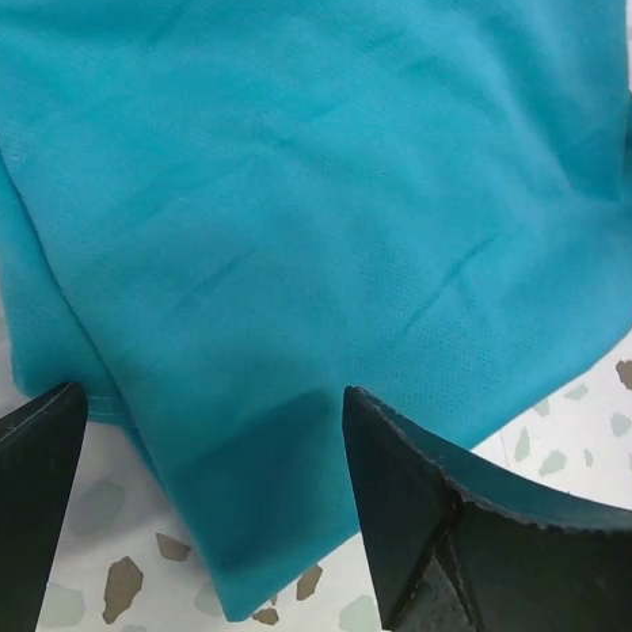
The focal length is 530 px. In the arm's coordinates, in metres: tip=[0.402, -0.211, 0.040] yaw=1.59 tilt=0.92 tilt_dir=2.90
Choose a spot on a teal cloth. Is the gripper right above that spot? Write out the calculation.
Teal cloth: at (262, 197)
Spot straight below the gripper: (207, 395)
Gap right in the picture ~ 0.017 m
Gap up in the picture ~ 0.060 m
Picture right, in the arm's axes = (cos(yaw), sin(yaw)) = (cos(1.59), sin(1.59)) = (-0.019, 1.000)
Picture up, in the arm's axes = (-sin(yaw), cos(yaw)) = (-1.000, -0.019)
Move = gap right * picture right + gap up * picture up = 0.017 * (-0.019, 1.000) + 0.060 * (-1.000, -0.019) = (-0.060, 0.016) m
Goal = tip + move = (0.402, -0.211) + (-0.060, 0.016) = (0.342, -0.195) m
Distance to move = sqrt((-0.060)**2 + 0.016**2) = 0.062 m
Lined up (within 0.02 m)? 0.062 >= 0.02, so no
